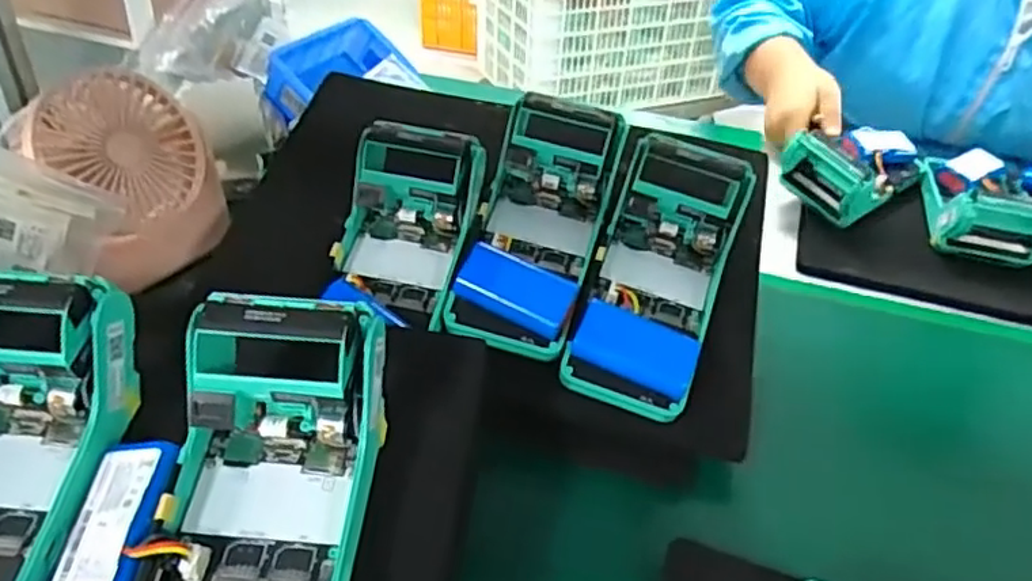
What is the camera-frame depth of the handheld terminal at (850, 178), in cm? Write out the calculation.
Opposite edges: (780, 175), (920, 175)
Actual span parallel to the image plane: about 12.7 cm
Span in the image = 920 - 780 = 140 px
Focal length: about 760 px
Depth = focal length * actual span / span in the image = 760 * 12.7 / 140 = 68.9 cm
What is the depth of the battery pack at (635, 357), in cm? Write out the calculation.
Opposite edges: (579, 324), (693, 373)
Actual span parallel to the image plane: about 7.0 cm
Span in the image = sqrt((693 - 579)^2 + (373 - 324)^2) = 124 px
Depth = focal length * actual span / span in the image = 760 * 7.0 / 124 = 42.9 cm
